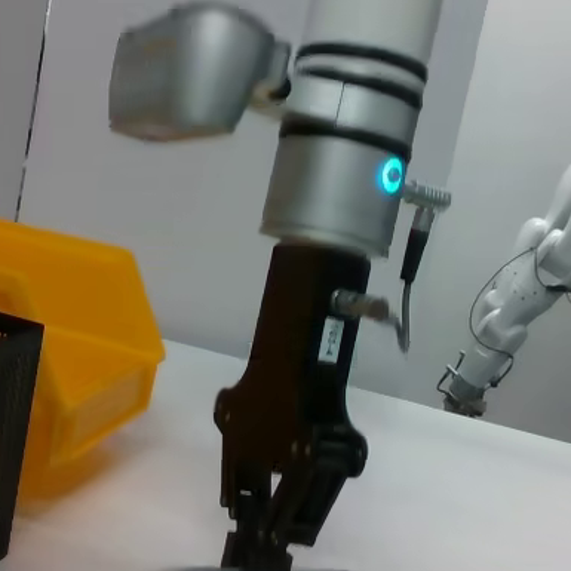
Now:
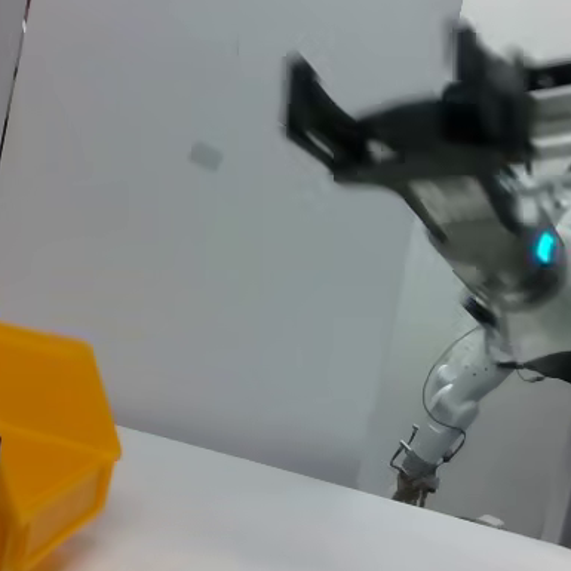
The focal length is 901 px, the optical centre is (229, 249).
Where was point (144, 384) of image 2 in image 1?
[188, 299]
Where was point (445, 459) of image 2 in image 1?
[492, 383]
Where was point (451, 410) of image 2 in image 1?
[499, 334]
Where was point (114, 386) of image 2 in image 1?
[159, 301]
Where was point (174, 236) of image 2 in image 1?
[215, 150]
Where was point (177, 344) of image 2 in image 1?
[220, 259]
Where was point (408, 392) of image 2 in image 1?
[455, 320]
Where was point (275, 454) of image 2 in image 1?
hidden
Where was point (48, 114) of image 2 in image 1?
[86, 29]
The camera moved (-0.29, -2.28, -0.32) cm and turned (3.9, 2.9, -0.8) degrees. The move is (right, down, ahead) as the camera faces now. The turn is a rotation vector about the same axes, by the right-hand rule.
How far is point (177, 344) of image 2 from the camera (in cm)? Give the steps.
In image 1: (220, 259)
Lens distortion: small
Corrected for the turn = (220, 259) rotated by (-3.9, -2.9, 0.8) degrees = (174, 320)
Shift in y = 320 - 344 = -24 px
Pixels from centre = 320 - 249 = 71 px
Depth = (focal length * move down - pixels from centre * move ahead) / shift = (901 * (-2.28) - 71 * (-0.32)) / (-24) = (-2054.28 - (-22.72)) / (-24) = -2031.56 / (-24) = 84.6 cm
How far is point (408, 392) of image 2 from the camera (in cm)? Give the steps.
In image 1: (455, 320)
Lens distortion: small
Corrected for the turn = (455, 320) rotated by (-3.9, -2.9, 0.8) degrees = (407, 384)
Shift in y = 384 - 392 = -8 px, too small to triangulate
Depth by eye ≈ 248.2 cm
